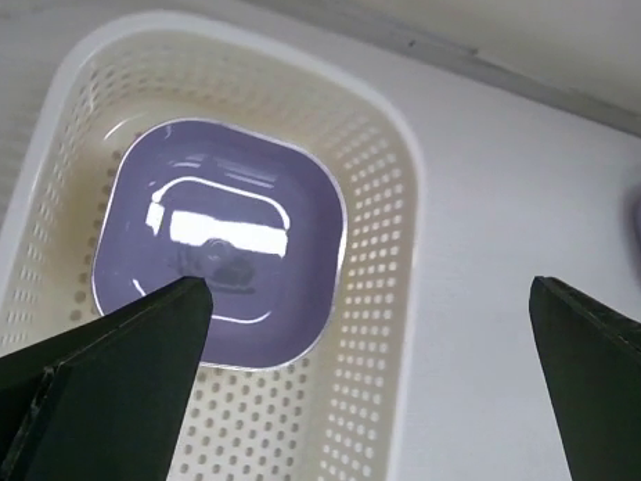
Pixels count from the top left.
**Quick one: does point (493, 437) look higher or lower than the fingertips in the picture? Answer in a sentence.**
In the picture, point (493, 437) appears lower than the fingertips.

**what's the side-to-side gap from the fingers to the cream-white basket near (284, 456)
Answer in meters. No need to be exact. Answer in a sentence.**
Measured left/right from the fingertips, the cream-white basket near (284, 456) sits 0.07 m left.

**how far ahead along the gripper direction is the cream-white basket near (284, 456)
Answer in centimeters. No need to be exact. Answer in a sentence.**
Along the gripper's pointing direction, the cream-white basket near (284, 456) lies ahead of the fingertips by 4 cm.

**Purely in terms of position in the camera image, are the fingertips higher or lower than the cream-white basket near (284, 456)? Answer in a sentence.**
In the camera image, the fingertips appear higher than the cream-white basket near (284, 456).

